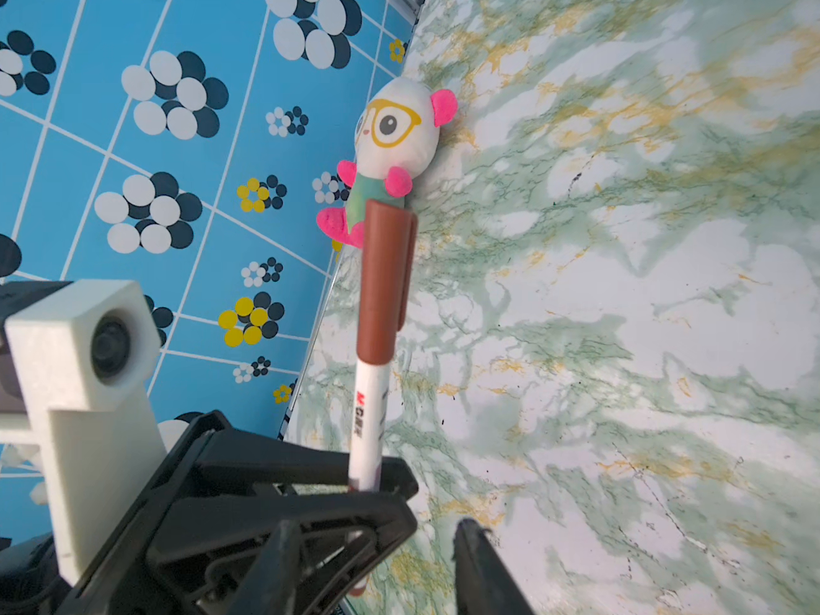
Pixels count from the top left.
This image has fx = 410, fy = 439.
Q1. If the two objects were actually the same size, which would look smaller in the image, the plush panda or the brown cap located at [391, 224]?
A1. The plush panda.

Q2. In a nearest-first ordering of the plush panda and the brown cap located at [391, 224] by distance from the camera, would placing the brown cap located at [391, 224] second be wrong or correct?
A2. Wrong.

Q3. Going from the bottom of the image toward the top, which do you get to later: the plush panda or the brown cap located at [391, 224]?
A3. The plush panda.

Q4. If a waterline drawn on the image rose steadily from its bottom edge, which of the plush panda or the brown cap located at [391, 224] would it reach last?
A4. The plush panda.

